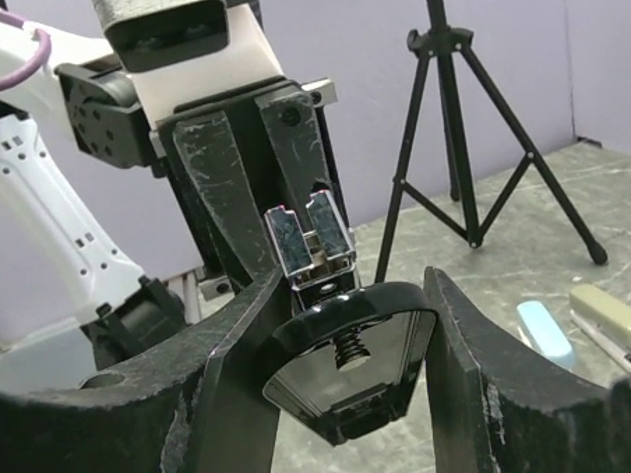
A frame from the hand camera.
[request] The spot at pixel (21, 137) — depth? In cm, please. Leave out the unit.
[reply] 51.3
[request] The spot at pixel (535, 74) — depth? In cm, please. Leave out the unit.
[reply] 90.9
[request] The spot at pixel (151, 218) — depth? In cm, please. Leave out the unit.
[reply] 84.7
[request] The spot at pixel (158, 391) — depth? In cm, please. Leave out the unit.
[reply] 7.1
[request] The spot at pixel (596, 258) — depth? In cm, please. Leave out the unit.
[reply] 62.5
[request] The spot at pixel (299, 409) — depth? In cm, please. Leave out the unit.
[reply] 13.4
